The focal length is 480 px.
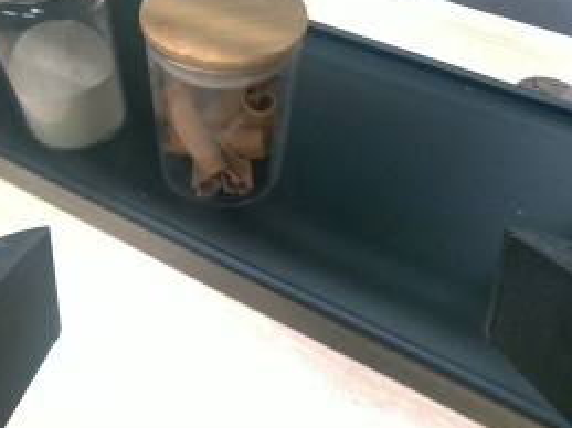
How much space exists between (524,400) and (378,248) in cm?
8.4

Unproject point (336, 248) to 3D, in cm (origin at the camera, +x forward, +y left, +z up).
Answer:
(23.5, -2.4, -1.6)

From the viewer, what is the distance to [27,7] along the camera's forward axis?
18.5 cm

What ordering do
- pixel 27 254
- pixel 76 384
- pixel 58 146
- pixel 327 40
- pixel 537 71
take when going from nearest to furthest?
pixel 27 254
pixel 76 384
pixel 58 146
pixel 327 40
pixel 537 71

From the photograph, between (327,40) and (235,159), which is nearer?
(235,159)

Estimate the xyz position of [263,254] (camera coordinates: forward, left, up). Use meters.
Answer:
(0.227, 0.011, -0.019)

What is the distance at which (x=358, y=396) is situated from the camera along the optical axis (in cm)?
20.7

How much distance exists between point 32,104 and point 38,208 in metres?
0.055

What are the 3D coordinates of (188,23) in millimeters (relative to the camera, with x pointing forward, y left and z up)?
(184, 38, 75)

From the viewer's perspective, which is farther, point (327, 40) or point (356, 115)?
point (327, 40)

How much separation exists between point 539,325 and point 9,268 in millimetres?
90

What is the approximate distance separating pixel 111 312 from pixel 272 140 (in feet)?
0.360

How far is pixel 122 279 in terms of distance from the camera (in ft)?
0.739

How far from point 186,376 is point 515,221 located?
0.180 m

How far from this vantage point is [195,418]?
0.634 feet

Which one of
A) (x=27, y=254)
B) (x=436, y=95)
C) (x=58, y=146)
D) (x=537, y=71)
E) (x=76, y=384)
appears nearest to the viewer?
(x=27, y=254)

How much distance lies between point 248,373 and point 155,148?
13.1cm

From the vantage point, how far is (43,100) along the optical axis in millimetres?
223

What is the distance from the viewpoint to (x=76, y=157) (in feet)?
0.819

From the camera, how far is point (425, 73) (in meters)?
0.322

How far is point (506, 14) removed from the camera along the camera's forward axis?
1467 mm

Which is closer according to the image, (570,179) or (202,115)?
(202,115)

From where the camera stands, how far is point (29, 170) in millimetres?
240
